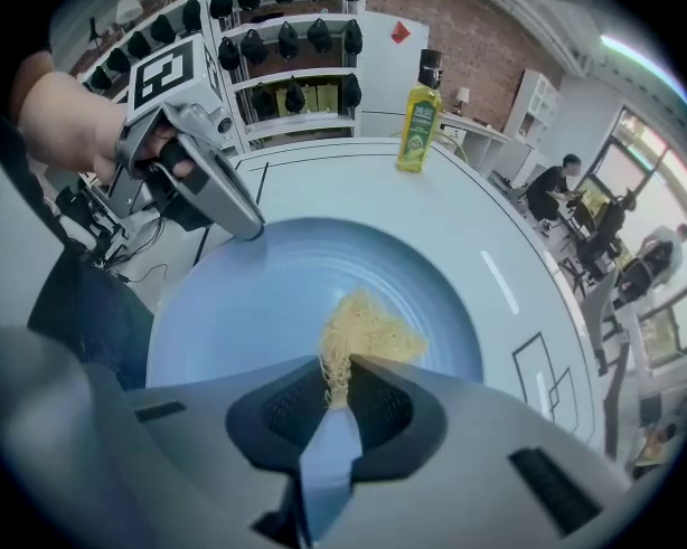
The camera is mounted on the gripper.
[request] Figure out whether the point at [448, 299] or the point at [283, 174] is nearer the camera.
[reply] The point at [448, 299]
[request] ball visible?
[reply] No
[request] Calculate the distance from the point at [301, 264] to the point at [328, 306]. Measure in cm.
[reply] 4.7 cm
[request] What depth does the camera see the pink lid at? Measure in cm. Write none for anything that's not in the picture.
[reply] none
